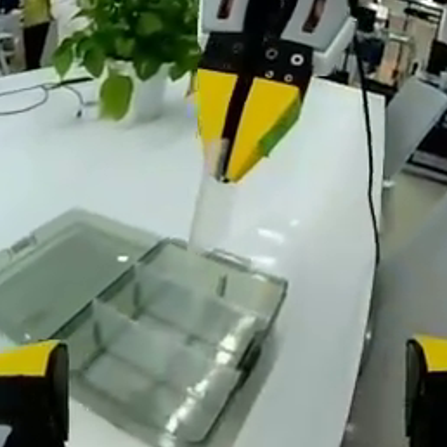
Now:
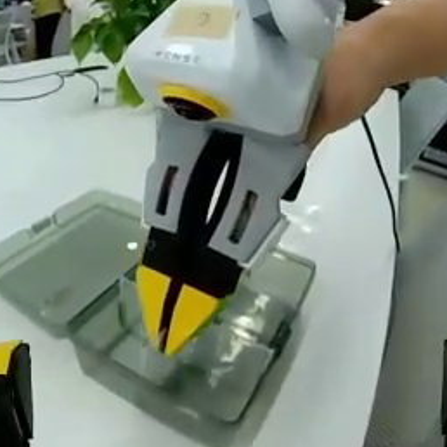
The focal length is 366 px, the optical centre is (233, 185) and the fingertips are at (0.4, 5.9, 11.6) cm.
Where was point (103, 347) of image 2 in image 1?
[78, 366]
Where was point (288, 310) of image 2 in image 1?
[258, 329]
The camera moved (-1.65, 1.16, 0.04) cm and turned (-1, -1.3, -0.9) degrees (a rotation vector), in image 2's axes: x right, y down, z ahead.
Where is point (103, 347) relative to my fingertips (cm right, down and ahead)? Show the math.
In image 1: (78, 366)
Lens distortion: too large to triangulate
Depth ~ 22.6 cm
Right of the camera ~ -9.1 cm
Down from the camera ~ 11.4 cm
From the fingertips = (right, down, depth) - fingertips = (-9.1, 11.4, 22.6) - (0.4, 5.9, 11.6) = (-9.5, 5.5, 11.0) cm
Between the fingers? no
